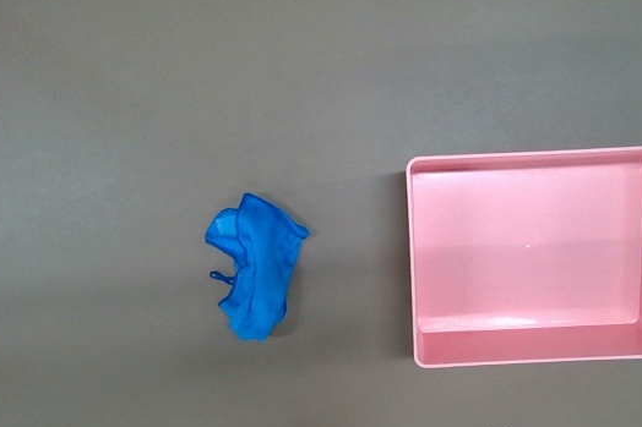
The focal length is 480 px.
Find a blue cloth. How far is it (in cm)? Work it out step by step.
Location: (256, 235)
Edge pixels: (230, 324), (267, 201)
Apparent size = sqrt((267 - 230)^2 + (324 - 201)^2) = 128 px
True size ≈ 16.8 cm
Depth = focal length * true size / apparent size = 480 * 16.8 / 128 = 63.0 cm
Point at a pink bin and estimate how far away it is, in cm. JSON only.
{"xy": [555, 255], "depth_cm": 61.9}
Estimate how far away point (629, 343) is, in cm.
58.0
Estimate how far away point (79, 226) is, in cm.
63.4
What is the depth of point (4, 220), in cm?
63.4
